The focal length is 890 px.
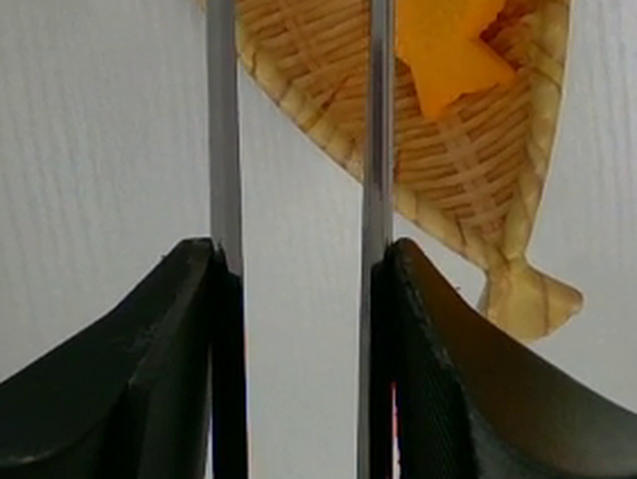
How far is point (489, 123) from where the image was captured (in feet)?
0.811

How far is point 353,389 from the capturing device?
0.312 meters

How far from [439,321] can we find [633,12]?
19.3cm

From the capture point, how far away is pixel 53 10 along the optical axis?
26.1cm

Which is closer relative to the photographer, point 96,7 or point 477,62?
point 477,62

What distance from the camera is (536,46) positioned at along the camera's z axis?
0.234 meters

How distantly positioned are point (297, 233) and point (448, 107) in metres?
0.068

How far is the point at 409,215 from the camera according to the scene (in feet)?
0.793

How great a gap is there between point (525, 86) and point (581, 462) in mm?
214

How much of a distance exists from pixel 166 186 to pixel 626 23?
0.498 feet

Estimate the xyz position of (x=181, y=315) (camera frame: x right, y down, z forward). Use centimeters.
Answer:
(-1.7, 0.9, 11.1)

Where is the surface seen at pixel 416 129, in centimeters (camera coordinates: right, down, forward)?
(2.8, -3.2, 25.3)

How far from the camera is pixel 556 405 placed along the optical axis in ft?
0.275

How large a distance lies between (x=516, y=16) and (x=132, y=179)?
12.9cm

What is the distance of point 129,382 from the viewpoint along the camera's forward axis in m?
0.088

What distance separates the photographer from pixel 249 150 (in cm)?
27.9

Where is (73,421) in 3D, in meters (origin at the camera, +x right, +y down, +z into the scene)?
(-0.021, 0.016, 0.078)

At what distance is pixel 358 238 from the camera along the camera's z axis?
11.44 inches
